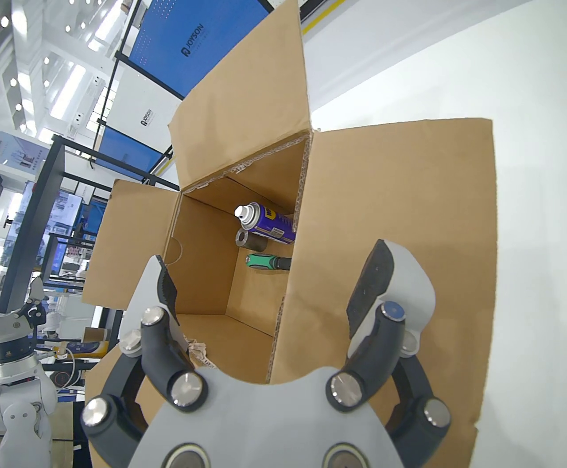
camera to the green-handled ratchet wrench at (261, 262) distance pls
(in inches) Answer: 15.1 in
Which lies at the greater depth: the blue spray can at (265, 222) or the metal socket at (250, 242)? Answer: The metal socket
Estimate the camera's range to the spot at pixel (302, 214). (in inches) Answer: 6.8 in
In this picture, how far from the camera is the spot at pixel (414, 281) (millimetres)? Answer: 80 mm
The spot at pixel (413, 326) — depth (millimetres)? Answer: 77 mm
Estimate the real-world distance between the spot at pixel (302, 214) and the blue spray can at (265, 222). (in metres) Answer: 0.147 m
